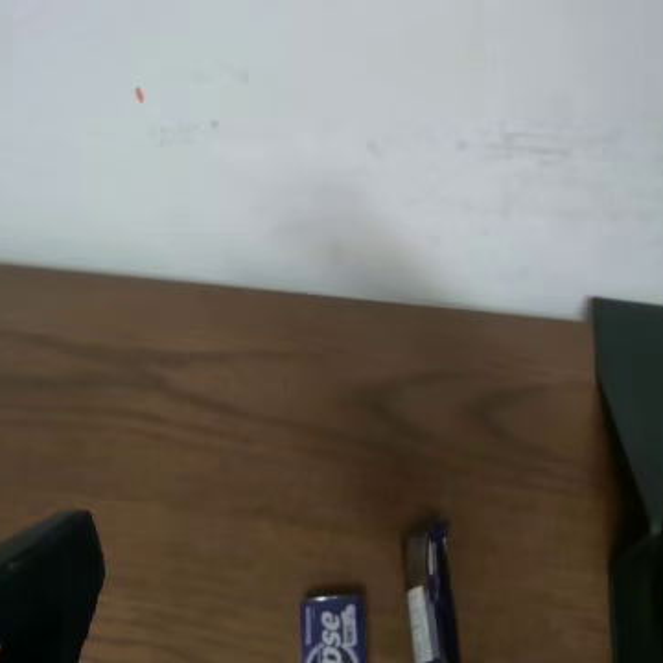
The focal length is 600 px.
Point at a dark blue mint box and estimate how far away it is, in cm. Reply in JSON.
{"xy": [332, 614], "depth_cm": 36.3}
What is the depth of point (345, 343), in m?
0.515
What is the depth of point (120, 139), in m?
0.479
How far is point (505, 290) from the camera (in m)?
0.551
